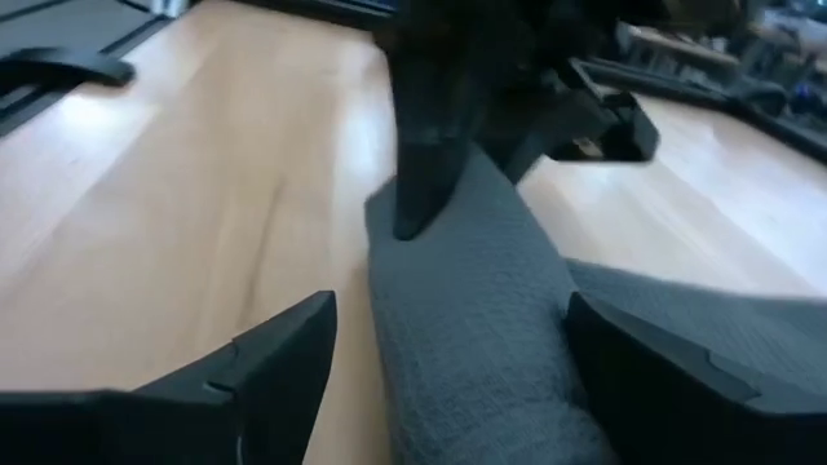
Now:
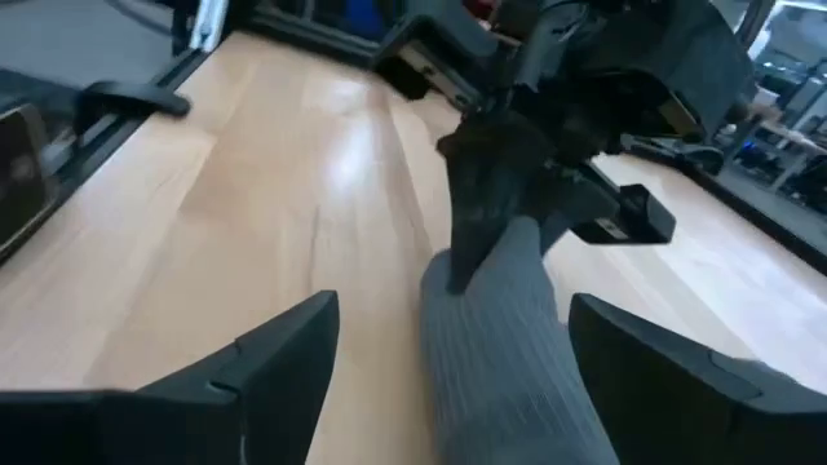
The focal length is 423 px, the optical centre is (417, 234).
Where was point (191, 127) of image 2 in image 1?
[130, 97]
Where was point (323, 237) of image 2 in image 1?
[284, 214]
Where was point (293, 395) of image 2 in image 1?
on the gripper
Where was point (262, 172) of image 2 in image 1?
[214, 142]
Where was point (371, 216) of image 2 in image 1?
[351, 185]
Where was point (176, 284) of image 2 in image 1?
[60, 291]
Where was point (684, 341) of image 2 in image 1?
on the gripper
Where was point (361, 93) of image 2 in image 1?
[350, 53]
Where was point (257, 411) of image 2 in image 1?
on the gripper
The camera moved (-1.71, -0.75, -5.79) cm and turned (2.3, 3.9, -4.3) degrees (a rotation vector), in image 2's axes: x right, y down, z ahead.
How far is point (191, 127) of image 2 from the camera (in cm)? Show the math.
Same point in image 1: (130, 97)
Lens distortion: small
With the camera's turn undone = (130, 97) rotated by (-2.3, -3.9, 4.3) degrees = (101, 86)
Shift in x = 101 - 191 = -90 px
Pixels from centre = 101 - 417 = -316 px
Depth = (focal length * move right - pixels from centre * move ahead) / shift = (423 * (-1.71) - (-316) * (-5.79)) / (-90) = (-723.33 - 1829.64) / (-90) = -2552.97 / (-90) = 28.4 cm
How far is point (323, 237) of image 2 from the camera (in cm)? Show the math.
Same point in image 1: (284, 214)
Lens distortion: small
With the camera's turn undone = (284, 214) rotated by (-2.3, -3.9, 4.3) degrees = (253, 219)
Shift in x = 253 - 323 = -70 px
Pixels from centre = 253 - 417 = -164 px
Depth = (focal length * move right - pixels from centre * move ahead) / shift = (423 * (-1.71) - (-164) * (-5.79)) / (-70) = (-723.33 - 949.56) / (-70) = -1672.89 / (-70) = 23.9 cm
